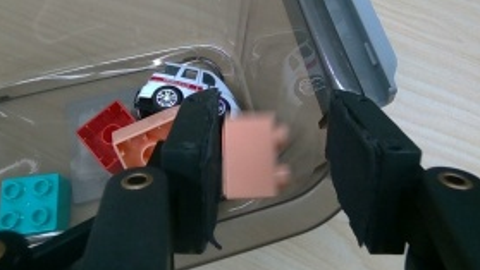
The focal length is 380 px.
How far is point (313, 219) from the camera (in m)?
0.111
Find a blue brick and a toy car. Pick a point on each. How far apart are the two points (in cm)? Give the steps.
Blue brick: pixel (33, 195), depth ≈ 21.0 cm
Toy car: pixel (183, 79), depth ≈ 22.2 cm
Difference in the image plane ≈ 10.6 cm
Depth difference = 22.2 - 21.0 = 1.2 cm
Straight-line distance = sqrt(difference in the image plane^2 + depth difference^2) = sqrt(10.6^2 + 1.2^2) = 10.7 cm
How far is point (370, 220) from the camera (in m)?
0.074
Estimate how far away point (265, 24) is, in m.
0.194
